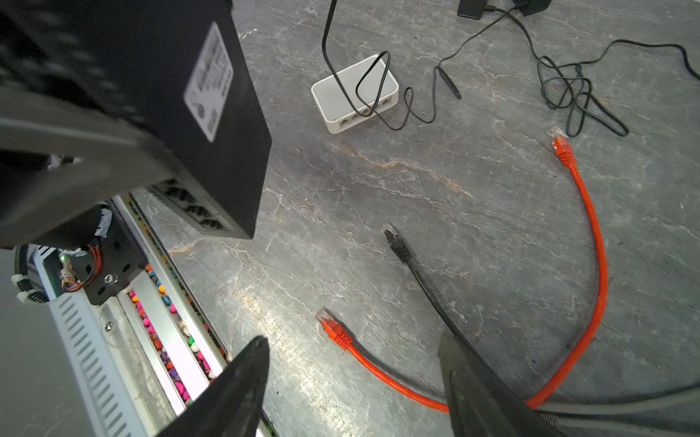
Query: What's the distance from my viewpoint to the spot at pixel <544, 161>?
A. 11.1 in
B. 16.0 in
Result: A.
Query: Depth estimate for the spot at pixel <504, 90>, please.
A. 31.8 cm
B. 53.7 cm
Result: A.
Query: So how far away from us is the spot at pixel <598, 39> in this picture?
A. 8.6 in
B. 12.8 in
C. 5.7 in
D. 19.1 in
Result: B.
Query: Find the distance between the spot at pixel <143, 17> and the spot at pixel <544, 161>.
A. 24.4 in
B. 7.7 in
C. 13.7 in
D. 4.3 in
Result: C.
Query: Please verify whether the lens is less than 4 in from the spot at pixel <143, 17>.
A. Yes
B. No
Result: A.
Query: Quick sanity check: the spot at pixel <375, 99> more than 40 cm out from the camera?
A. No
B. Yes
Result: A.
